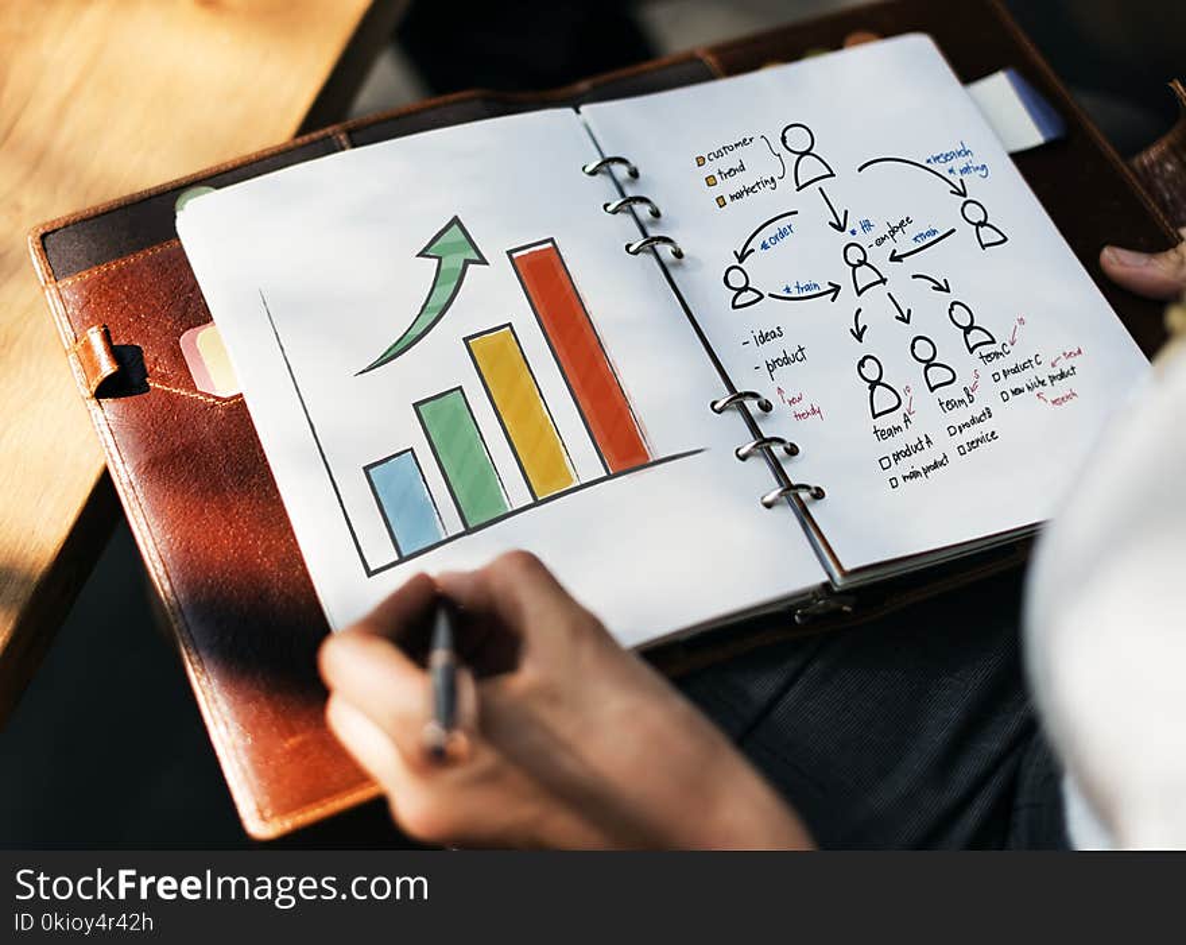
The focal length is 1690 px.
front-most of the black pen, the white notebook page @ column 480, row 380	the black pen
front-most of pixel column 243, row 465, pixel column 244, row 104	pixel column 243, row 465
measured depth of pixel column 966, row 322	66.2 cm
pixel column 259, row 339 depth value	63.8 cm
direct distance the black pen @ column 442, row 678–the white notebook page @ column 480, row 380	14.6 cm
